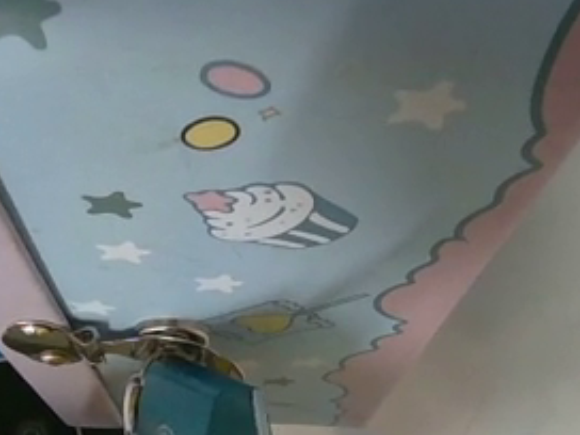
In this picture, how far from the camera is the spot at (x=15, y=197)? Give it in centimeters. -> 9.3 centimeters
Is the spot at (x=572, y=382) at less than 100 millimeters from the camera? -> No
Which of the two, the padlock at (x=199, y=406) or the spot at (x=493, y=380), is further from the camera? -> The spot at (x=493, y=380)
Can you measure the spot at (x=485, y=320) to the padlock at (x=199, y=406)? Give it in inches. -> 5.9 inches
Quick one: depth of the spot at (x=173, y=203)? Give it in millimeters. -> 94 millimeters
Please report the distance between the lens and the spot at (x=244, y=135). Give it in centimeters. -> 8.3 centimeters
